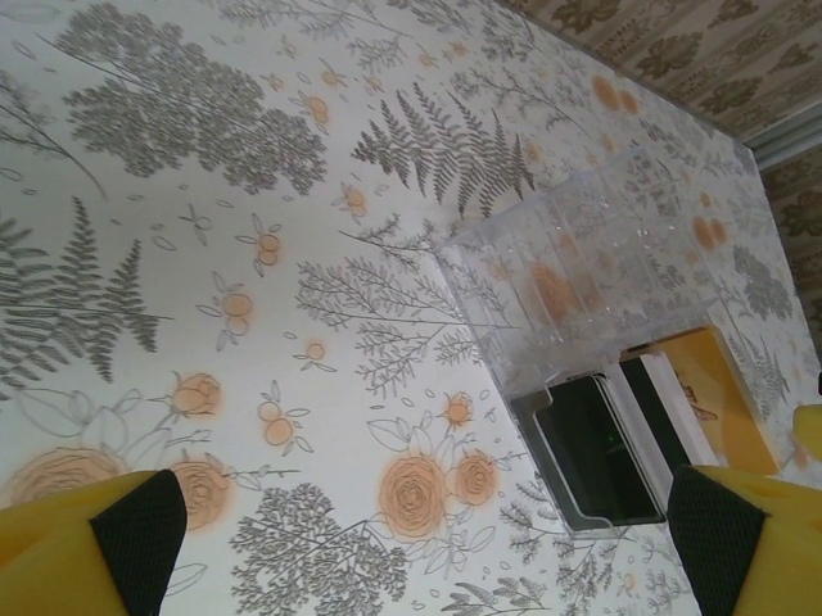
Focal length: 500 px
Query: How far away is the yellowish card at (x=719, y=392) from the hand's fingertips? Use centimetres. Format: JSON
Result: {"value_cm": 24.4}
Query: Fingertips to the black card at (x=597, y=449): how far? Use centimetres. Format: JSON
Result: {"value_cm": 21.7}
